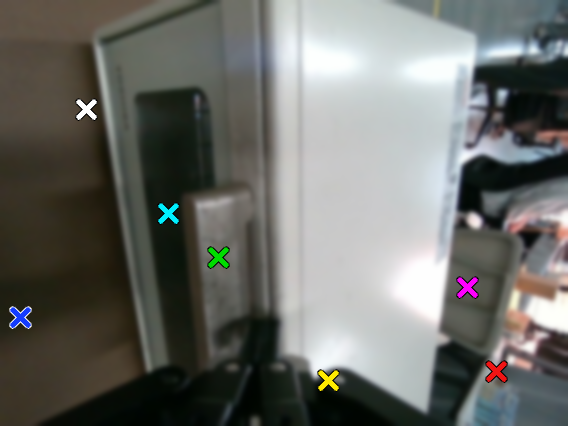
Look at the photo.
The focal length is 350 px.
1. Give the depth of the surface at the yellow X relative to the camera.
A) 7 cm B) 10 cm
B
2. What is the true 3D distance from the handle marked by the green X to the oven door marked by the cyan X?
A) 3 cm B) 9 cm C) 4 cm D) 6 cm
B
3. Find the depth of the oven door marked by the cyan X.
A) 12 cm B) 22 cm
B
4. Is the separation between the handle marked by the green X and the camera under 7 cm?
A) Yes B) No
B
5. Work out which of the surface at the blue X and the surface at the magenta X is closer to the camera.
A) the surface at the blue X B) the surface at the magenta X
A
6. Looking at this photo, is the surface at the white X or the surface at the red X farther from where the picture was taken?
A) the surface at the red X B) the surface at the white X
A
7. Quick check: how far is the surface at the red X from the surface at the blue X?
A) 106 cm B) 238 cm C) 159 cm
B
